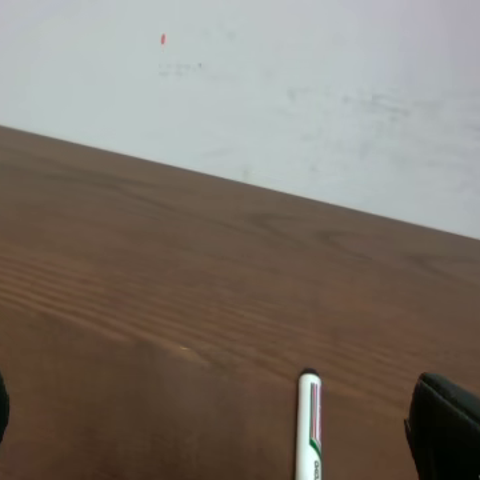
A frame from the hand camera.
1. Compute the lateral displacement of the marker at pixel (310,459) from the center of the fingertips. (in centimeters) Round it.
Right: 6 centimeters.
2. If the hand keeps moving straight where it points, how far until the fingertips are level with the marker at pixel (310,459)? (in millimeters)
101 millimeters.
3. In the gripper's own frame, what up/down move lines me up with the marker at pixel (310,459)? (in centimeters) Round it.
Down: 16 centimeters.
